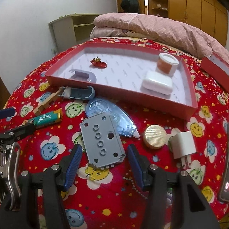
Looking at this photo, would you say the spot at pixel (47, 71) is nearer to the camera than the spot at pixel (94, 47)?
Yes
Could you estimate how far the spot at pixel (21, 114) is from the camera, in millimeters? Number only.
168
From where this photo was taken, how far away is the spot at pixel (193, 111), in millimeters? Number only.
124
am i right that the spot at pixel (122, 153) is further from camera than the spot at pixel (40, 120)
No
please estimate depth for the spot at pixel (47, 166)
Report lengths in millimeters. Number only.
113
